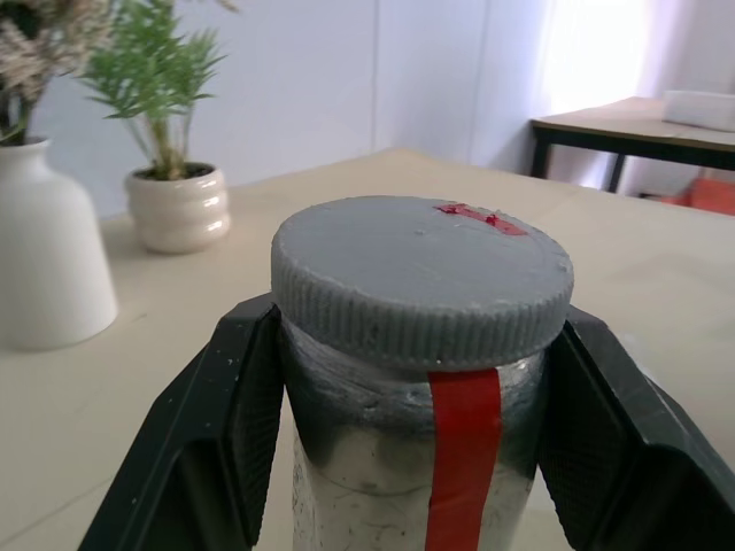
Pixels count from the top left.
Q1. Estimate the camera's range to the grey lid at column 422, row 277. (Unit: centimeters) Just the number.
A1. 7

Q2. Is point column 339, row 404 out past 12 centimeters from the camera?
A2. no

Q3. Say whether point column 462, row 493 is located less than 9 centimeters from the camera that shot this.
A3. yes

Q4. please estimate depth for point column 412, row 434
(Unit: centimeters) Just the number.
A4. 6

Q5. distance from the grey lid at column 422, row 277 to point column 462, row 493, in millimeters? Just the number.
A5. 35

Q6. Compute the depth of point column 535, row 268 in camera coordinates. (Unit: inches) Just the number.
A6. 3

